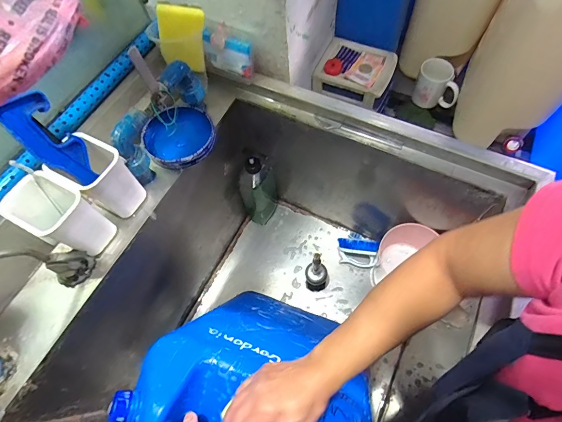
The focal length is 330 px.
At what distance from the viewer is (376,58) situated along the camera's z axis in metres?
0.770

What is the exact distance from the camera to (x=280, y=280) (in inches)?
35.72

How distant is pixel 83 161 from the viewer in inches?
19.55

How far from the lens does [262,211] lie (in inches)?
37.56

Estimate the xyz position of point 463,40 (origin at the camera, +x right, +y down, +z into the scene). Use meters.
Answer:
(0.621, -0.576, 1.088)

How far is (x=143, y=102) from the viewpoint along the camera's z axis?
511mm

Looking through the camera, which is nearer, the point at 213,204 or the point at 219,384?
the point at 219,384

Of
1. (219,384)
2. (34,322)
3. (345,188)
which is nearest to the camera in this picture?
(219,384)

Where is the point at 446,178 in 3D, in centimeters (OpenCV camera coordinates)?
(28.8, -5.7, 56.0)

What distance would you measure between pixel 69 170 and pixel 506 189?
669 millimetres

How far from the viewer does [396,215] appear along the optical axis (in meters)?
0.953

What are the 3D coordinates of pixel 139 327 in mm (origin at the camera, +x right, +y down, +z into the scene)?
(-359, 297, 880)

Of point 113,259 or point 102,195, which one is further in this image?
point 113,259

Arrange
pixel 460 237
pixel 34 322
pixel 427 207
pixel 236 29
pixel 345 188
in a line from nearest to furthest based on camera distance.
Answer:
pixel 460 237, pixel 34 322, pixel 236 29, pixel 427 207, pixel 345 188

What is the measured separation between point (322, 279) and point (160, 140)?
471 millimetres

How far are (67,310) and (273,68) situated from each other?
53.0 centimetres

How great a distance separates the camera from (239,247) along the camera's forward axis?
0.937 metres

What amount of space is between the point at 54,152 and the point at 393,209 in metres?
0.812

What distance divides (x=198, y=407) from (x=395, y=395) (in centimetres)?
52.3

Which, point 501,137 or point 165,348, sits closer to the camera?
point 165,348

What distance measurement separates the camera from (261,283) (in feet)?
2.979

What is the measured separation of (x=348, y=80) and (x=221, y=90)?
0.287 m

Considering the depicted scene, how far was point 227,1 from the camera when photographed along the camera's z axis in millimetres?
555
